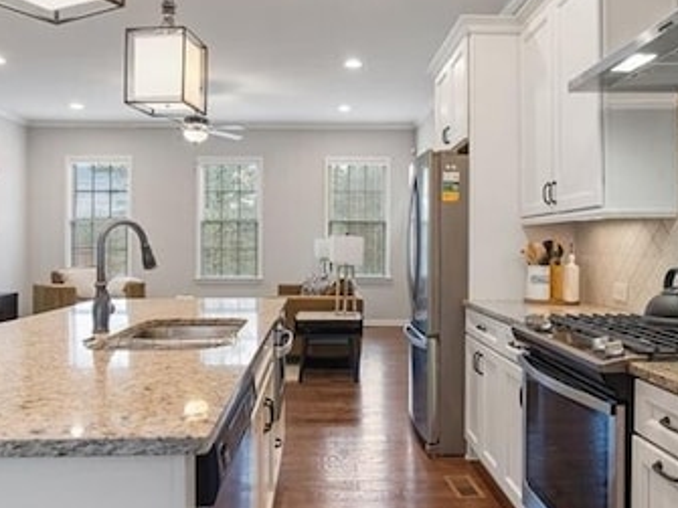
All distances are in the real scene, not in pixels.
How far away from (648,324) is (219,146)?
861 centimetres

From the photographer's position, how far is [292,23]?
18.5ft

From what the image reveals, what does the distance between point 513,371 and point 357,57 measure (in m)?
4.42

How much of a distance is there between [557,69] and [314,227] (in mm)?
7218

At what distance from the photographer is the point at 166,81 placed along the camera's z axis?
273cm

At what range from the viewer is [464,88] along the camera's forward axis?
3.97 metres

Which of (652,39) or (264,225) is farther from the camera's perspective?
(264,225)

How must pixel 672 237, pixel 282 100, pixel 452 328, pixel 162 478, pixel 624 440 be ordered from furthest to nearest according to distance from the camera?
pixel 282 100 > pixel 452 328 > pixel 672 237 > pixel 624 440 > pixel 162 478

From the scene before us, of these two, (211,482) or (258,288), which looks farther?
(258,288)

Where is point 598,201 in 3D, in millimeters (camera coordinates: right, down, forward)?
(1054, -212, 2778)

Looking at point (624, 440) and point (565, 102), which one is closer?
point (624, 440)

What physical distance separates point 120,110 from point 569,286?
7.42 m

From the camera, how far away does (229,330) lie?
8.95 feet

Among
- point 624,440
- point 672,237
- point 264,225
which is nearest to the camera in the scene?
point 624,440

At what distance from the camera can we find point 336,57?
667cm

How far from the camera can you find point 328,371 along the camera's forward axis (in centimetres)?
652

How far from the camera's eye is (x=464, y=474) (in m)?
3.67

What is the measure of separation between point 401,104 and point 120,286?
4176 millimetres

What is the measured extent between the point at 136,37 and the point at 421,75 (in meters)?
4.97

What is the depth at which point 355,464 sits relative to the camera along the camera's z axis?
12.5 ft

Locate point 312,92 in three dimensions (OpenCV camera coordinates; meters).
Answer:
(-0.31, -1.91, 8.18)

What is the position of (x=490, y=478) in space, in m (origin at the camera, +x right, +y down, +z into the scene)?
(0.79, 1.16, 3.50)

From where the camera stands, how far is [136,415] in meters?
1.17
